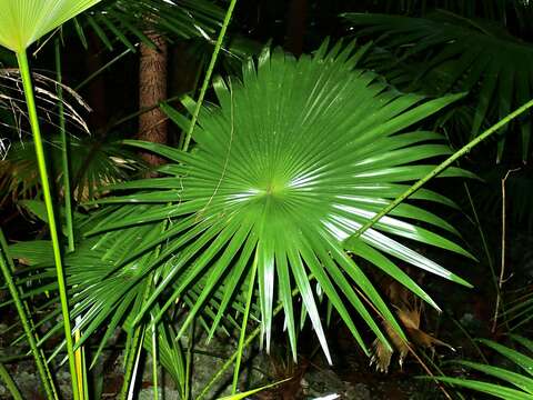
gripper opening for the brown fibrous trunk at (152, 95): 0.11 meters
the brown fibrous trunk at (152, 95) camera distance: 3.90 meters
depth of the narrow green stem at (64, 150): 3.01 meters
